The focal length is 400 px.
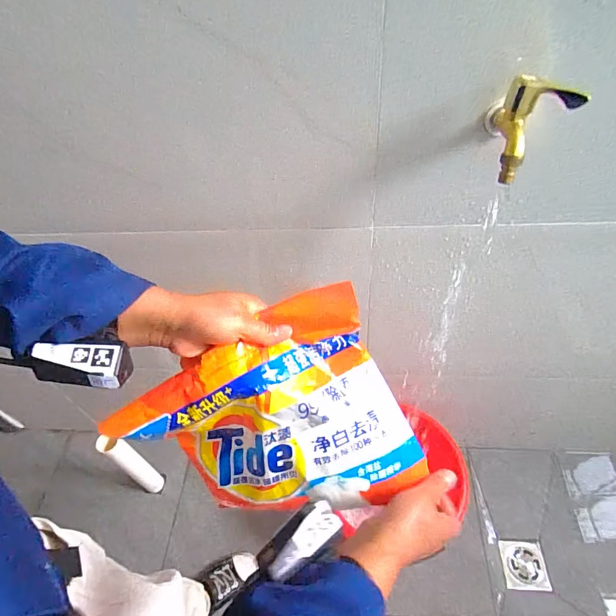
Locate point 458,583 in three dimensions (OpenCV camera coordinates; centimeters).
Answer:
(35.6, 65.1, 93.6)

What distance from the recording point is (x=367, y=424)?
0.39 m

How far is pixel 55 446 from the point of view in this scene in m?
1.11

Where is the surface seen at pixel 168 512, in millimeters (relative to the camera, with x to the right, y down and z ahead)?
(-384, 563, 1093)

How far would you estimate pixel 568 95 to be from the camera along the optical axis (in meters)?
0.36

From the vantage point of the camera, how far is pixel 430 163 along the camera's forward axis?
0.49 meters

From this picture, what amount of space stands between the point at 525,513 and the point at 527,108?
1.03 m

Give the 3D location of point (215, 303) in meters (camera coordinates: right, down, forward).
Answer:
(-0.080, -0.003, 0.342)

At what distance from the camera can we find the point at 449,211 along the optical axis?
54.1cm

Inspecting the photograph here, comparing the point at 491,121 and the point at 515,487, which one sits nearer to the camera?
the point at 491,121

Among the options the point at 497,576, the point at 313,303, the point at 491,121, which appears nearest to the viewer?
the point at 313,303

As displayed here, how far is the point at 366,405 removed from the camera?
1.298 ft

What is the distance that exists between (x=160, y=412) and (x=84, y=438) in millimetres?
981

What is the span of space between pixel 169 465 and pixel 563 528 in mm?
1060

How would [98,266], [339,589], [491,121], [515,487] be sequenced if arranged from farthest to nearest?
[515,487] > [491,121] > [98,266] > [339,589]

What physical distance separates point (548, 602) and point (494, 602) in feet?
0.40

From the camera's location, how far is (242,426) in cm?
39.0

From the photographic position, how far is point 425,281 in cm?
63.3

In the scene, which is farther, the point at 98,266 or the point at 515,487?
the point at 515,487

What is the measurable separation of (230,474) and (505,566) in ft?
2.89

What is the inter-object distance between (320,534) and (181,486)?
3.098ft

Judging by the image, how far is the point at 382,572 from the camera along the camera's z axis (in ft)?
1.03
